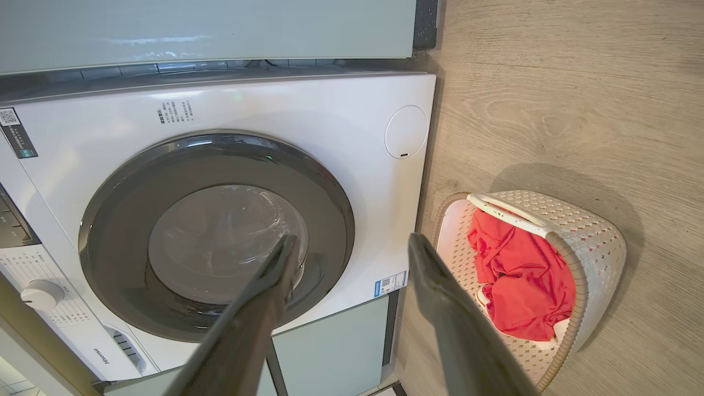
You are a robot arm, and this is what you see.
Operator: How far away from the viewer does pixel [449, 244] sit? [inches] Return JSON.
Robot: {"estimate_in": 19.2}
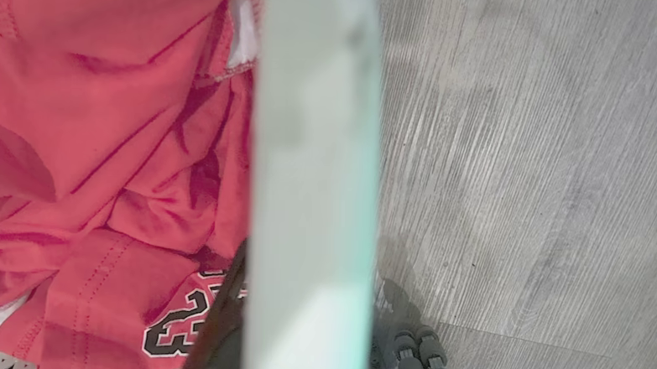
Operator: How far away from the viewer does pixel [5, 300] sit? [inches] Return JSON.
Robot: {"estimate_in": 6.1}
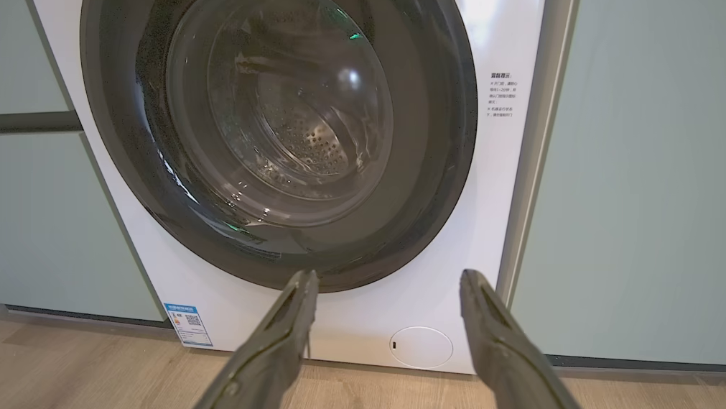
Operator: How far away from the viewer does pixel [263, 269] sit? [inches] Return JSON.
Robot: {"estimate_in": 21.7}
